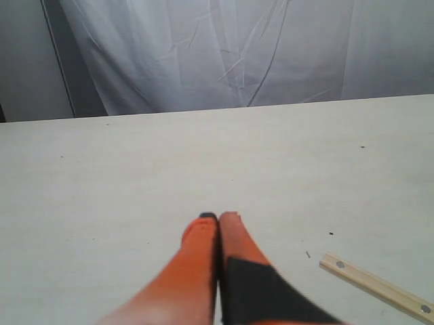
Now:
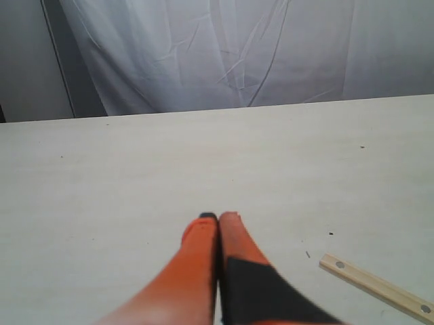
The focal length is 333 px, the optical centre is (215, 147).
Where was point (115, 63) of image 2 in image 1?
[115, 63]
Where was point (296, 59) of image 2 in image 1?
[296, 59]
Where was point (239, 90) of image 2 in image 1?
[239, 89]
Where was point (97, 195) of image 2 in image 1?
[98, 195]
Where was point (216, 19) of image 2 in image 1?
[216, 19]
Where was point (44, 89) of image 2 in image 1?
[44, 88]
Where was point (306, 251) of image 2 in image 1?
[306, 251]
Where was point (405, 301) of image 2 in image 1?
[405, 301]
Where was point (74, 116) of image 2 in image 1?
[74, 115]
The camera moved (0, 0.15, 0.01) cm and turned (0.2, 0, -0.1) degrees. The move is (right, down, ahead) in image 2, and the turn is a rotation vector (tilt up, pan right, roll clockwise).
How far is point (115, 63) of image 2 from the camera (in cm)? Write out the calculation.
In image 1: (115, 63)
Lens distortion: small
With the camera's turn undone = (115, 63) rotated by (-0.2, 0, 0.1) degrees = (115, 64)
Disparity in y = 64 − 63 = 1 px, too small to triangulate
Depth by eye ≈ 86.3 cm
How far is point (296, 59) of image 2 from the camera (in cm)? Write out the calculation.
In image 1: (296, 59)
Lens distortion: small
With the camera's turn undone = (296, 59) rotated by (-0.2, 0, 0.1) degrees = (296, 60)
Disparity in y = 60 − 59 = 1 px, too small to triangulate
Depth by eye ≈ 81.5 cm
